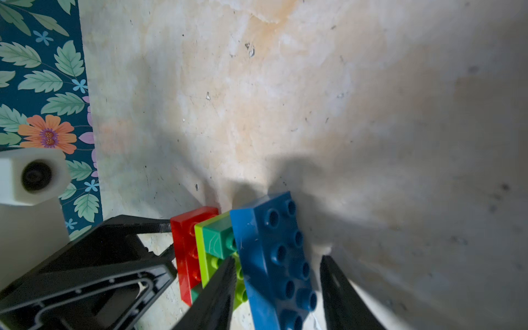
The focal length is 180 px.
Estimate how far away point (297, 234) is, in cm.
10.5
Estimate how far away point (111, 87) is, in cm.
32.7
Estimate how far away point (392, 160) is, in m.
0.08
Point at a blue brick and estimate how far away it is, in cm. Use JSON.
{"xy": [268, 236], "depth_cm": 9.0}
